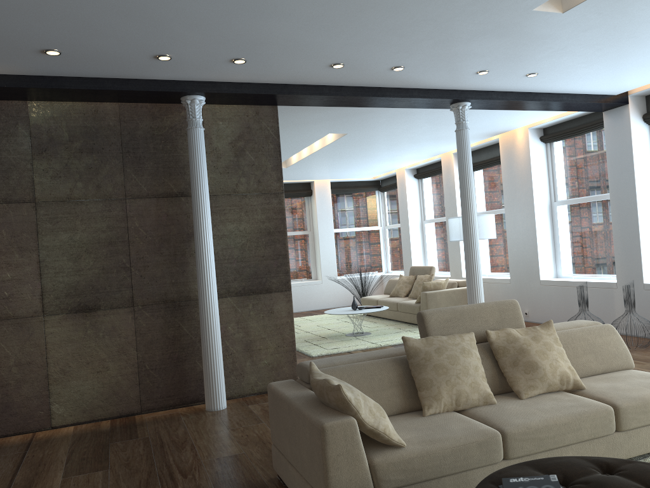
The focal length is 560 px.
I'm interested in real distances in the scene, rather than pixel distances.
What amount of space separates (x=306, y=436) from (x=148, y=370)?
2890mm

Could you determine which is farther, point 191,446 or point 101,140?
point 101,140

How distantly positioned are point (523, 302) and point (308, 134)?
436 centimetres

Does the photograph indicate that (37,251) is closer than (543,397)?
No

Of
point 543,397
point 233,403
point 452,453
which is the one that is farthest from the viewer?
point 233,403

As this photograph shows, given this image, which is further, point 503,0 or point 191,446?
point 191,446

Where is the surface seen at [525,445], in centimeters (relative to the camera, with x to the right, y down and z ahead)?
(107, 107, 300)

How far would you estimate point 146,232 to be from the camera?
5290 mm

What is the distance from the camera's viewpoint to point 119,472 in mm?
3803

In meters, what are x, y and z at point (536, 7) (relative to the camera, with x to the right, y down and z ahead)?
(1.51, -1.68, 4.01)

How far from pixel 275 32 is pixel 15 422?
12.9ft

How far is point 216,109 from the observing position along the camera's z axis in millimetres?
5565

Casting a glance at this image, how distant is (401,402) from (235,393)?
2.62 metres

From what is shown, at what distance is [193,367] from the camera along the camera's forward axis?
540cm

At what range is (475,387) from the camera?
3362 mm

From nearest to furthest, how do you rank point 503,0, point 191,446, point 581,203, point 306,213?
point 503,0, point 191,446, point 581,203, point 306,213

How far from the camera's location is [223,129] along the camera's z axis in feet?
18.3

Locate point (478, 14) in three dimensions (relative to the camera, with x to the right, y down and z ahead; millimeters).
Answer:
(1110, -1654, 4058)

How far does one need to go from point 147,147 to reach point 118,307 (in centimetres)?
152

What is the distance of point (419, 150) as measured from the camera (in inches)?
392

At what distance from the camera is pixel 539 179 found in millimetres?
8661

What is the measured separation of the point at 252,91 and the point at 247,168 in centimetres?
78

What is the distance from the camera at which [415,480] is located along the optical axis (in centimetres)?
276
